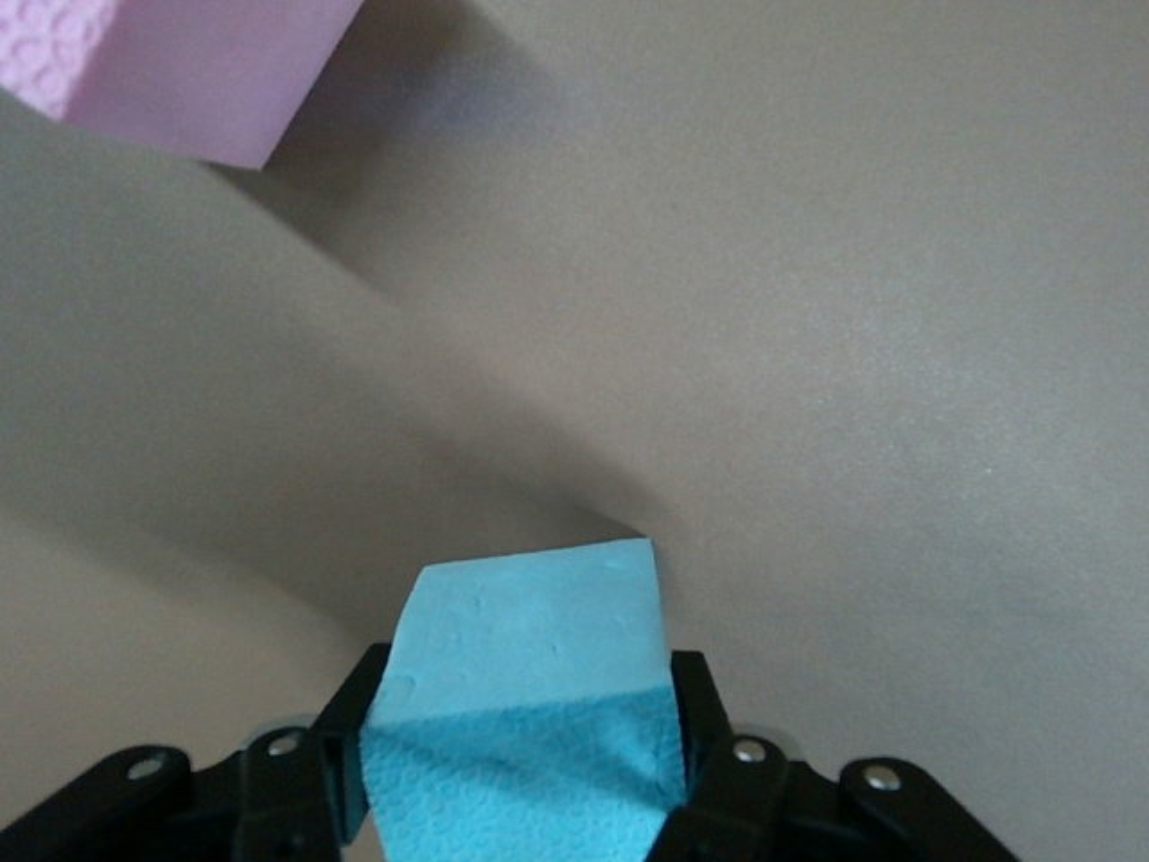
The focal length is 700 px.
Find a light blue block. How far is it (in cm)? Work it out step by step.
Location: (521, 735)
Opposite edges: (363, 730), (673, 696)
Span in pixels = sqrt((673 - 363)^2 + (730 - 696)^2) = 312 px
Physical span: about 5.4 cm
Depth = focal length * physical span / span in pixels = 700 * 5.4 / 312 = 12.1 cm
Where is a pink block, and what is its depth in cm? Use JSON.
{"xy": [205, 79], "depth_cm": 11.4}
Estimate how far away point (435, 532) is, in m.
0.174
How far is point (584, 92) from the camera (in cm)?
14.7
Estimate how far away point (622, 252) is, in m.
0.156
